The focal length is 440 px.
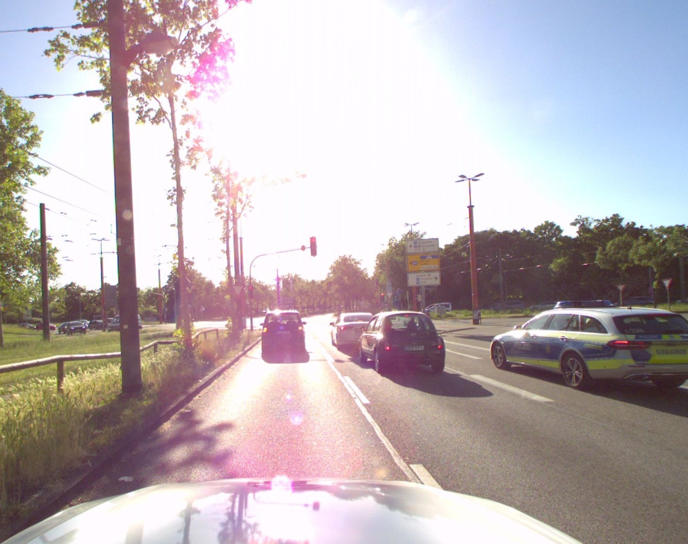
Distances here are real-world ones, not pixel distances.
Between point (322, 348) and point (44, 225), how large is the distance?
19035 mm

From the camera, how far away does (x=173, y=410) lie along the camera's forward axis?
6.09m

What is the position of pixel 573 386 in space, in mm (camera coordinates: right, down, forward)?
(4268, 2179, 8960)

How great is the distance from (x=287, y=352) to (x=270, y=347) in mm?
776

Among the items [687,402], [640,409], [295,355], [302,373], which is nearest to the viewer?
[640,409]

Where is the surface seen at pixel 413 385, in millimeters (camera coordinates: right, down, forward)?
(1352, 2290, 9088)

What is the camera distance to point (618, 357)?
7793 mm

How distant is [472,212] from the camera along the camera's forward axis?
40.4 metres

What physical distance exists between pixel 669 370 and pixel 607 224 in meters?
79.8

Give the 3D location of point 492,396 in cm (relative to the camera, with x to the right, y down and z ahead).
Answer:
(252, 216, 798)

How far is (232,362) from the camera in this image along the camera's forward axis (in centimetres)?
1250

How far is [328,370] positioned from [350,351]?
564 cm

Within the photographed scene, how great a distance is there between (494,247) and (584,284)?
48.5 ft

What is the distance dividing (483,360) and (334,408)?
7.64 meters

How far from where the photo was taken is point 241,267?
157 feet

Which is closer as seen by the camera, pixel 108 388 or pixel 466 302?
pixel 108 388

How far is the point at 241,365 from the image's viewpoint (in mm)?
12369

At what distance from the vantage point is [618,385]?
797cm

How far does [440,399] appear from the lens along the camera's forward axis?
7.64m

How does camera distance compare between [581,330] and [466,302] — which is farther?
[466,302]

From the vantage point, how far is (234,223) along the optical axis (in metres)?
20.8

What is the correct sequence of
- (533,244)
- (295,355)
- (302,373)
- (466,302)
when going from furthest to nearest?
(466,302) > (533,244) > (295,355) > (302,373)

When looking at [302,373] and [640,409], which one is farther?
[302,373]
